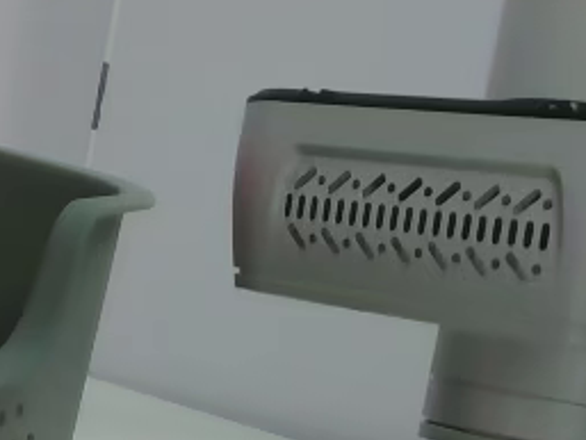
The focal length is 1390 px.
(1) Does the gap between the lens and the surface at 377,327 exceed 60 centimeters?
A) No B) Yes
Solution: B
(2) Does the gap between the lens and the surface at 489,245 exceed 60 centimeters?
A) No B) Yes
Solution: A
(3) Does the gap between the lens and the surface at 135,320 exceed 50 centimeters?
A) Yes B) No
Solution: A
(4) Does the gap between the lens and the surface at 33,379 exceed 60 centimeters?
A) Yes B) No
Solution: B
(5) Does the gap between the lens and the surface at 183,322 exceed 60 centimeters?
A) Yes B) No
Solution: A
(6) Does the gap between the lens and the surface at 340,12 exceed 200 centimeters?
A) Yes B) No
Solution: B
